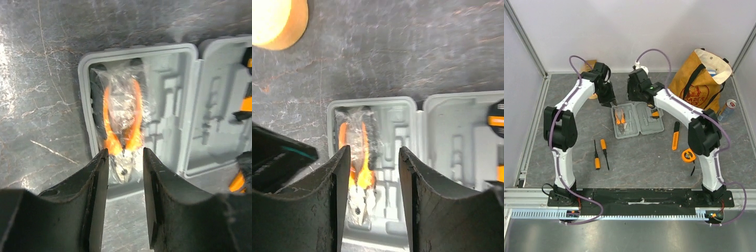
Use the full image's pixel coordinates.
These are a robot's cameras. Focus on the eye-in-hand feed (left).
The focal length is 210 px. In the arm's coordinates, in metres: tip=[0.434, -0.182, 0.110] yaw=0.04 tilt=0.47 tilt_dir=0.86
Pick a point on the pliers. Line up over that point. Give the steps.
Pliers: at (122, 117)
Going straight down, the gripper lands at: (103, 113)
Gap right in the picture: about 0.021 m
Gap up in the picture: about -0.009 m
Picture right, in the arm's axes = (cos(yaw), sin(yaw)) = (cos(0.04), sin(0.04)) = (0.999, 0.040)
Picture up, in the arm's axes = (-sin(yaw), cos(yaw)) = (-0.040, 0.999)
Move = gap right * picture right + gap up * picture up = 0.021 * (0.999, 0.040) + (-0.009) * (-0.040, 0.999) = (0.021, -0.008) m
Target = tip + move = (0.434, -0.182) + (0.021, -0.008) = (0.455, -0.190) m
Length of the move = sqrt(0.021^2 + (-0.008)^2) = 0.022 m
Lined up already (within 0.02 m)? 0.022 >= 0.02, so no
